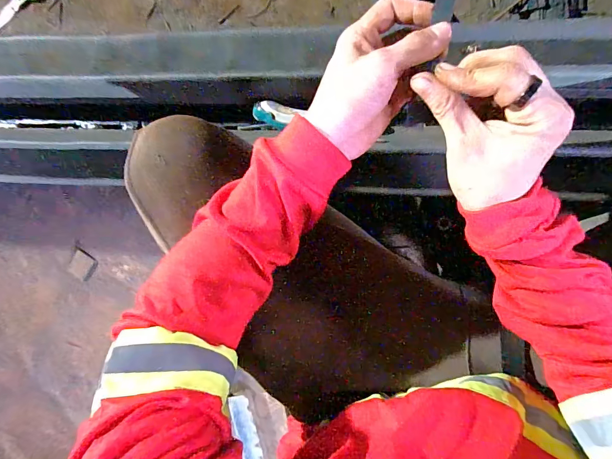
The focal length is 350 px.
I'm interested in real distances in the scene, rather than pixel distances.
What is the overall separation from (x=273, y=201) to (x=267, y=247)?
1.49 inches

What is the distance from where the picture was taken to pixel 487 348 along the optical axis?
1.152 feet

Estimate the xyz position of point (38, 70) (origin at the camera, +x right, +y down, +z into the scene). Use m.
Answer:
(-0.397, -0.238, 0.534)

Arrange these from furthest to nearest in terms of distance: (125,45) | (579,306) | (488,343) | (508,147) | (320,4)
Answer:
(320,4) → (125,45) → (488,343) → (579,306) → (508,147)

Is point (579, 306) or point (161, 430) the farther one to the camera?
point (579, 306)

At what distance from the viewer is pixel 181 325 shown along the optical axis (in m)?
0.276

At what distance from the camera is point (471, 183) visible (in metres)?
0.236

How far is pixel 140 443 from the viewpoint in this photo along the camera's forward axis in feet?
0.695

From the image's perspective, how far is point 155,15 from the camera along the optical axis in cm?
78.7

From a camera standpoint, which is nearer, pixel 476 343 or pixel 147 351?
pixel 147 351

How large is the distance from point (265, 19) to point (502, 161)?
0.678 metres

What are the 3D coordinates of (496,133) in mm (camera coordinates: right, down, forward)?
(122, -62, 217)

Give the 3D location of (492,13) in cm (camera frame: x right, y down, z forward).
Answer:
(35.7, -41.4, 64.4)

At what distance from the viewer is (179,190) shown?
1.063ft

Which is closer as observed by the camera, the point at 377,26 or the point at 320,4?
the point at 377,26

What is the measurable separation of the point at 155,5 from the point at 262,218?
2.515 feet

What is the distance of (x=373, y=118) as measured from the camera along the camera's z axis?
260 mm

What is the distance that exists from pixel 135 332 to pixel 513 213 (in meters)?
0.283

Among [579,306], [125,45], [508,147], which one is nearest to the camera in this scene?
[508,147]

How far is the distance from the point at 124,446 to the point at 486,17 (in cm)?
82.3

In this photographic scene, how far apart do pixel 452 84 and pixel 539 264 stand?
0.464 ft

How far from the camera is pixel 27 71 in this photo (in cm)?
53.3

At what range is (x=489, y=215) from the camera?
242 millimetres
